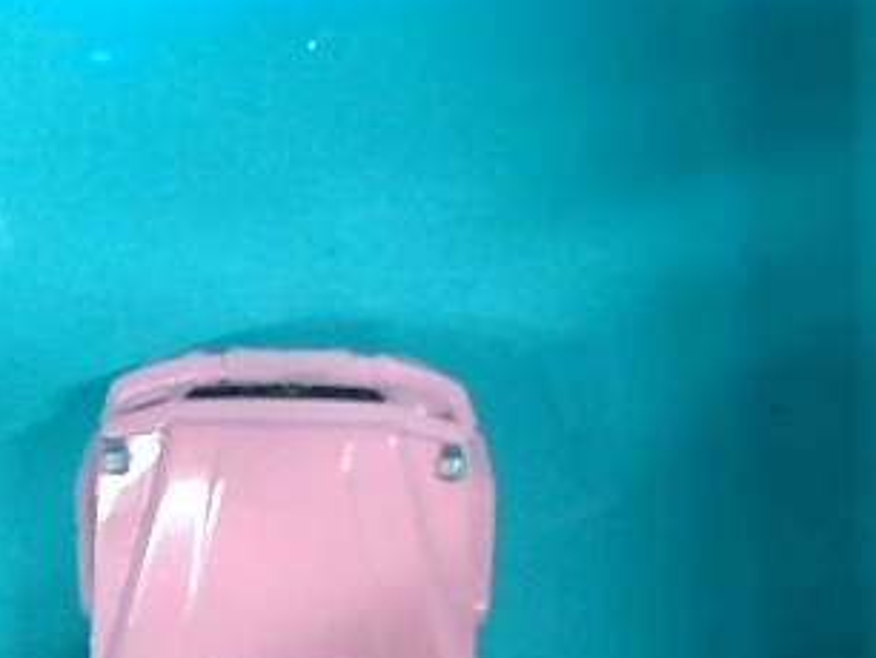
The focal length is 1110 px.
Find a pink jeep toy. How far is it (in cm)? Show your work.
Pixel: (284, 507)
Opposite edges: (87, 612), (485, 612)
Size in the image = 485 − 87 = 398 px
Real size ≈ 5.0 cm
Distance = focal length × real size / size in the image = 1110 × 5.0 / 398 = 13.9 cm
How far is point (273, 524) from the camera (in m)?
0.14
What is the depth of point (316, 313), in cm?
15.7
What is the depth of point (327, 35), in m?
0.14
